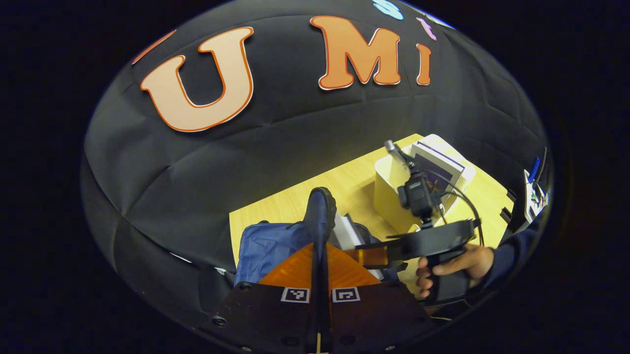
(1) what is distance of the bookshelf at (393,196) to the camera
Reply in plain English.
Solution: Around 372 millimetres.
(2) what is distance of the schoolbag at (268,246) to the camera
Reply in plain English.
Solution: It's 366 millimetres away.
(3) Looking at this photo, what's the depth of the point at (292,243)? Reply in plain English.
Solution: I'd estimate 369 millimetres.
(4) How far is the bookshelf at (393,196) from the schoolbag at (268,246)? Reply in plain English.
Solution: My estimate is 359 millimetres.
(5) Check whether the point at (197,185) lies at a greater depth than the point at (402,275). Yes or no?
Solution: Yes
